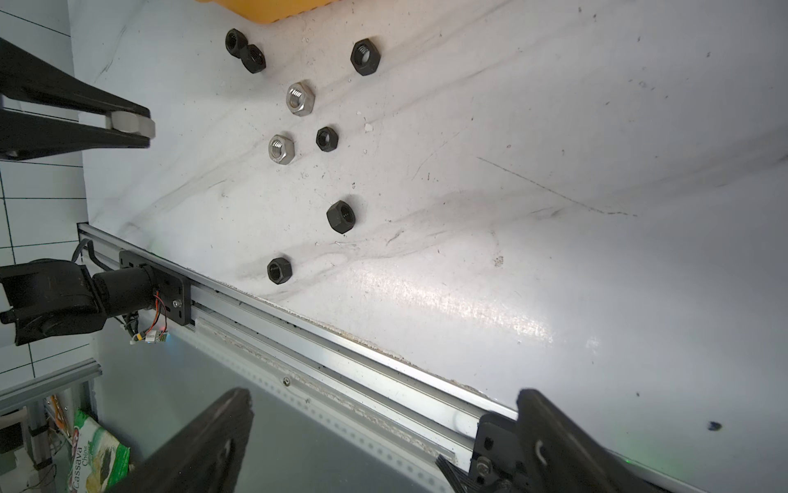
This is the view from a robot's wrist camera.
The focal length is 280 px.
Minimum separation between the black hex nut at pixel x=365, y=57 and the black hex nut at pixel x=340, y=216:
3.7 inches
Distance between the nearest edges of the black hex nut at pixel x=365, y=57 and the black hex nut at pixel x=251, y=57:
4.3 inches
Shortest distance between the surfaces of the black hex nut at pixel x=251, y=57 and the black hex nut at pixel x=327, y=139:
3.8 inches
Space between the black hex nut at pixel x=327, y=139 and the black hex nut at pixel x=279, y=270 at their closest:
4.5 inches
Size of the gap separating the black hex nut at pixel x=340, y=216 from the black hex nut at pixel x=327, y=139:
1.7 inches
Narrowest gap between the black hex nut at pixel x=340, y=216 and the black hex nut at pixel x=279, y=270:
3.3 inches
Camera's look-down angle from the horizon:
63°
